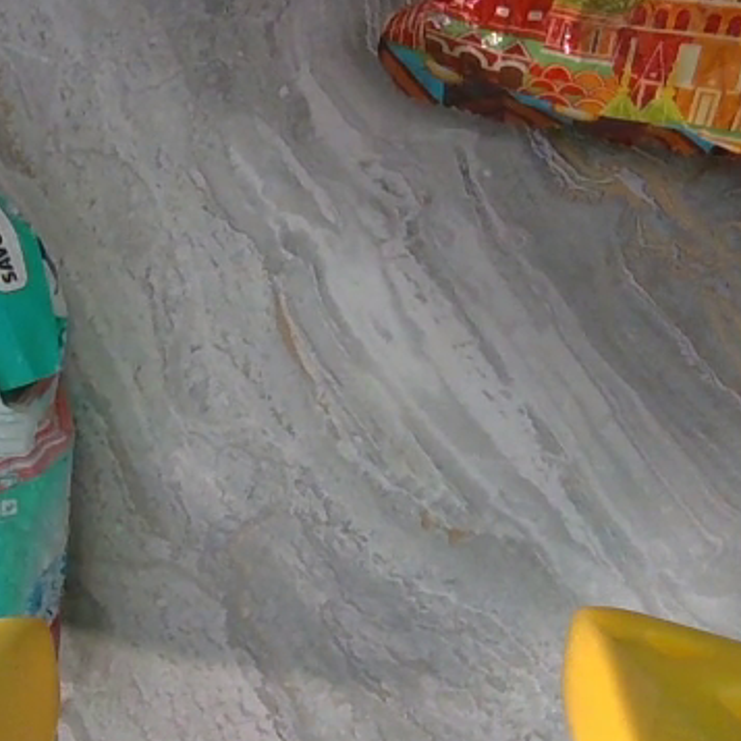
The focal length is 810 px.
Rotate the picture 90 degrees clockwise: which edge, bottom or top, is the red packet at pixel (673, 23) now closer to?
Bottom
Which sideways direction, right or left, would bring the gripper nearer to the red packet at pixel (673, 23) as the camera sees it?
Right
